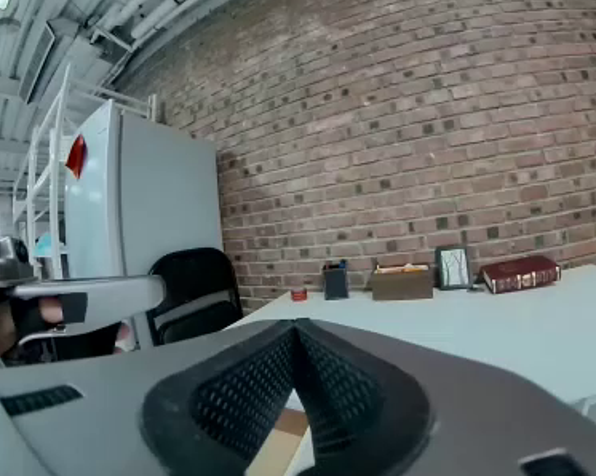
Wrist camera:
sensor-to-point (481,114) distance ... 684 mm
point (176,23) camera depth ... 1294 mm
measured distance point (189,88) to point (435,37) ... 1405 mm
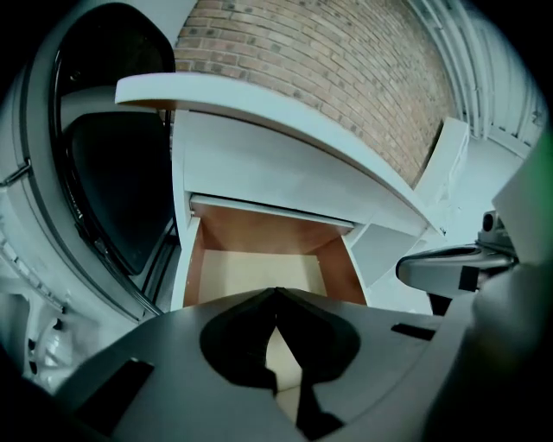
sensor-to-point (226,249) distance ... 255 mm
point (320,149) camera depth ... 123 mm
measured distance point (333,218) to point (296,166) ... 146 mm
